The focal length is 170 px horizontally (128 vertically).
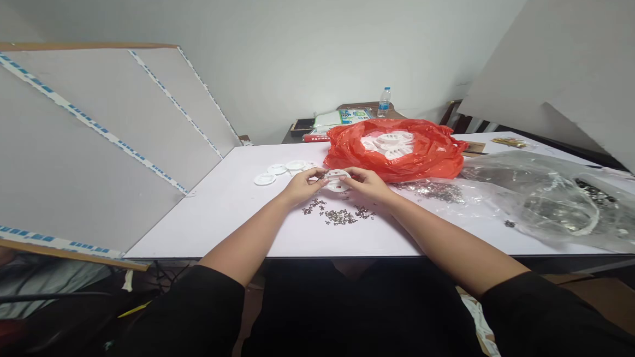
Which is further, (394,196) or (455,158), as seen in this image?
(455,158)

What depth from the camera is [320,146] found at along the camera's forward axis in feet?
2.272

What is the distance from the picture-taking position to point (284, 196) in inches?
14.41

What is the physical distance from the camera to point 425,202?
0.419 m

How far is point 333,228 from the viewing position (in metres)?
0.376

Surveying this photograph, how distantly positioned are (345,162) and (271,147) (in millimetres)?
380

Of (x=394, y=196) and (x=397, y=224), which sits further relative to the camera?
(x=397, y=224)

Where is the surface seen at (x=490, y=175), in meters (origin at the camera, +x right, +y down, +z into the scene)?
(0.432, -0.009, 0.429)

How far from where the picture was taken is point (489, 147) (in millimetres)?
618

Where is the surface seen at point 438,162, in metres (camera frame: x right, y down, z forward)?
(0.301, -0.055, 0.425)

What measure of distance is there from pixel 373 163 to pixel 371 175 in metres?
0.053

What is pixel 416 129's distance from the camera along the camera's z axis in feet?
2.048

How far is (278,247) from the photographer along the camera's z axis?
0.352m

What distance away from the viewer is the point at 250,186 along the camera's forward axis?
20.96 inches

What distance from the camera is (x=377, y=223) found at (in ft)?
1.235

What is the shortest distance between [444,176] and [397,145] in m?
0.169

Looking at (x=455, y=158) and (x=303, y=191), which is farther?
(x=455, y=158)

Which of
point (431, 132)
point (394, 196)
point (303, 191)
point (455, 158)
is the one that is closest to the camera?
point (394, 196)

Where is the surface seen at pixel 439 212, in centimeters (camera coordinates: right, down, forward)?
(27.6, 10.0, 39.4)

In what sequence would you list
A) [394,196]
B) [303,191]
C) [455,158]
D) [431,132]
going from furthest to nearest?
1. [431,132]
2. [455,158]
3. [303,191]
4. [394,196]

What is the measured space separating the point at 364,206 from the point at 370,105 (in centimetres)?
126.3

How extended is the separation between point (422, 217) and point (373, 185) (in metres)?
0.110

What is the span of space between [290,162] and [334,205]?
0.909 ft
